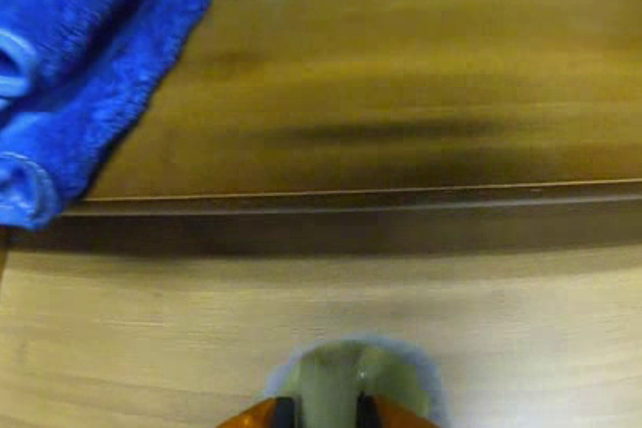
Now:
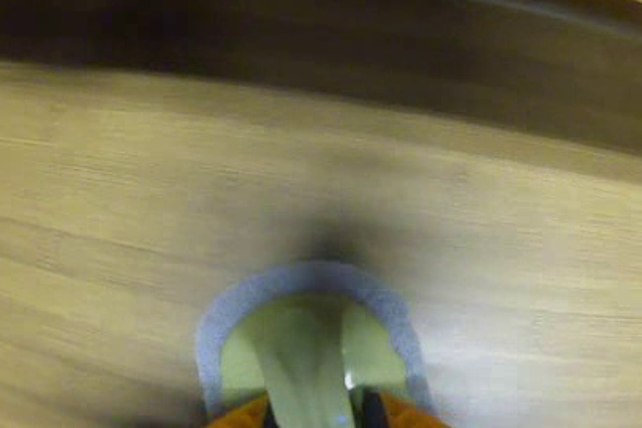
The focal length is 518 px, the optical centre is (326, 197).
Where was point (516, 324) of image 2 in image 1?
[570, 401]
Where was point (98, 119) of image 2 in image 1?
[197, 297]
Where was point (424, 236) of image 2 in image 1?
[476, 349]
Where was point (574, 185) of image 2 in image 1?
[593, 282]
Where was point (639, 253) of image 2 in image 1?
out of view
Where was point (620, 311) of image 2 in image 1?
out of view
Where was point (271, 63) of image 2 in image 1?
[330, 233]
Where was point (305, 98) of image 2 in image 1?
[365, 258]
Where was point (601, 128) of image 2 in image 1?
[605, 229]
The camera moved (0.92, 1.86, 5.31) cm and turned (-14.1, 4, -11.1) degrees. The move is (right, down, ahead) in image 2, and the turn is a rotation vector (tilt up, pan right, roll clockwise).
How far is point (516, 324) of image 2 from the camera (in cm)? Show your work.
Same point in image 1: (570, 401)
Lens distortion: too large to triangulate
Estimated depth ≈ 18.1 cm
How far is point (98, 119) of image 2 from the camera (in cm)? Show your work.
Same point in image 1: (197, 297)
Lens distortion: too large to triangulate
Estimated depth ≈ 20.6 cm
